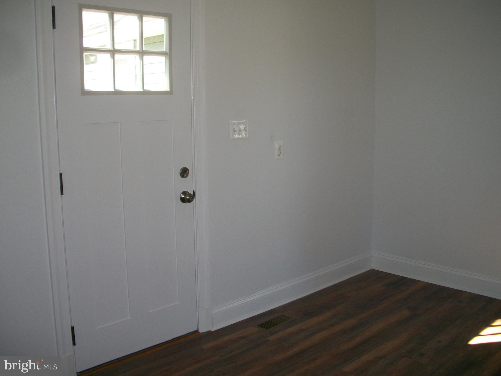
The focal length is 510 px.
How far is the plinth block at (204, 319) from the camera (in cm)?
312.0
